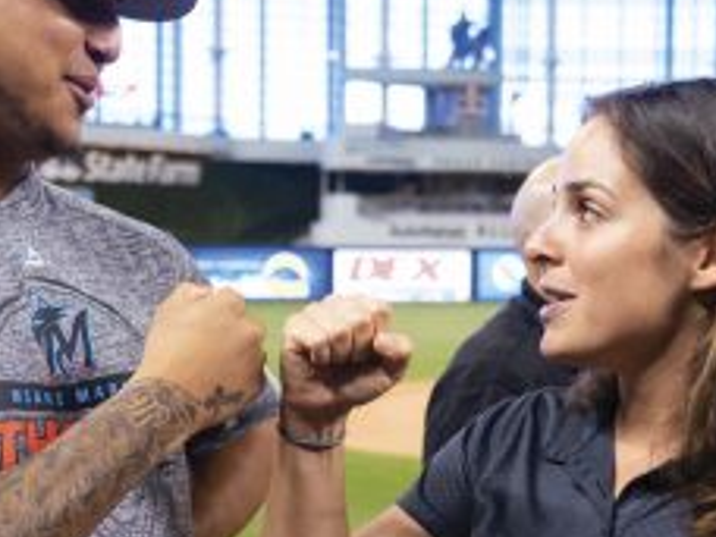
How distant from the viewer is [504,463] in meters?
2.69

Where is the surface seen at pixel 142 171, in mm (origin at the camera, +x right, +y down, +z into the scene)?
(-9430, -4233, 71270)

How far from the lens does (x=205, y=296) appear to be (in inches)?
93.7

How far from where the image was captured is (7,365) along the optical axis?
90.8 inches

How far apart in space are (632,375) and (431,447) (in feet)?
6.60

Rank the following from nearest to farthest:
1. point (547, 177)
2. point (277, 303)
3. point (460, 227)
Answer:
1. point (547, 177)
2. point (277, 303)
3. point (460, 227)

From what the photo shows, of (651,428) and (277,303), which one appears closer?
(651,428)

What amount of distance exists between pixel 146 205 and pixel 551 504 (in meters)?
70.1

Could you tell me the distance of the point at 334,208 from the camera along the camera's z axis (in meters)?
71.9

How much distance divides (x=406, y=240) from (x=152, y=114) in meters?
16.6

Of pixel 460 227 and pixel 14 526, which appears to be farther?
pixel 460 227

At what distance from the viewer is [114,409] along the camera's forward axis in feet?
7.05

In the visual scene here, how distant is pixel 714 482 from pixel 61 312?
1.00 metres

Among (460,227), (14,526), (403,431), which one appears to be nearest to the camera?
(14,526)

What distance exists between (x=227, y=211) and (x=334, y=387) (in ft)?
241

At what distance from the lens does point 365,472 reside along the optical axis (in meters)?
15.3

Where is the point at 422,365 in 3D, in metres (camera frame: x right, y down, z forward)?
(1.16, 1.77, 29.28)

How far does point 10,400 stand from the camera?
7.54 ft

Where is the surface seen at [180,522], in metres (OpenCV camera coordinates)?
(-0.29, 0.41, 2.57)

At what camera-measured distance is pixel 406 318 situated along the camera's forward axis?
4681cm

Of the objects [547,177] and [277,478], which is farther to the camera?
[547,177]

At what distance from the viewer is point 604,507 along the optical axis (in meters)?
2.47

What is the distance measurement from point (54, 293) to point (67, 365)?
0.37 ft
